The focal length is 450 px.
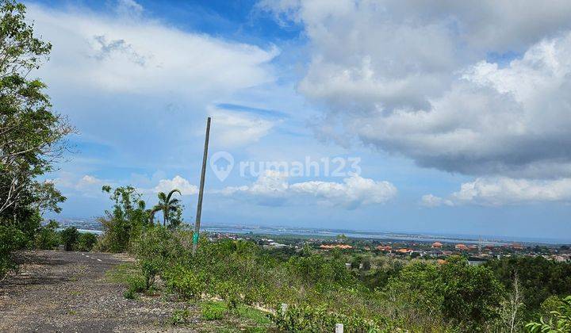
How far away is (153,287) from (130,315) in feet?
12.8

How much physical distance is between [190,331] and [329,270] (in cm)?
794

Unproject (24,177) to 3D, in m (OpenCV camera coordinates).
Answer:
(-9.86, 0.44, 17.12)

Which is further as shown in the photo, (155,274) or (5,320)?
(155,274)

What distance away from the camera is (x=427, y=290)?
12930 millimetres

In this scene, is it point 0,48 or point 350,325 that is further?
point 0,48

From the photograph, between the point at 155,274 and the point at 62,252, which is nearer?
the point at 155,274

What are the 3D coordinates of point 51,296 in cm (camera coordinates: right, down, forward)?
(-622, 345, 1204)

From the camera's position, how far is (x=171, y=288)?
12.4m

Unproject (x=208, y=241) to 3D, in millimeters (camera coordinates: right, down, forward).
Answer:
(-2911, 2821, 17031)

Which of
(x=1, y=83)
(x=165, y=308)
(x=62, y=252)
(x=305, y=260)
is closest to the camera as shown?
(x=165, y=308)

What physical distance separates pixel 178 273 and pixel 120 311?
8.49ft

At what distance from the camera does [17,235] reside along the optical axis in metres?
12.8

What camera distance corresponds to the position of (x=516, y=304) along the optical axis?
31.0 feet

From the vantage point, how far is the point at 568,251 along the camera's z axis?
5972 centimetres

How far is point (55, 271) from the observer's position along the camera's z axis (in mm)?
18266

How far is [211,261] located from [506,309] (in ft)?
28.0

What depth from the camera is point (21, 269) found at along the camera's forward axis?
58.1ft

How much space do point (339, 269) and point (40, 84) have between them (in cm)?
1170

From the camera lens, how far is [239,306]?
34.7 feet

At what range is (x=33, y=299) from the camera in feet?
37.5

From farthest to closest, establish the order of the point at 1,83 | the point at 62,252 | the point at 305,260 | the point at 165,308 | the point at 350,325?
1. the point at 62,252
2. the point at 305,260
3. the point at 1,83
4. the point at 165,308
5. the point at 350,325

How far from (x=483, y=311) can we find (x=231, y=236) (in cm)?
1196
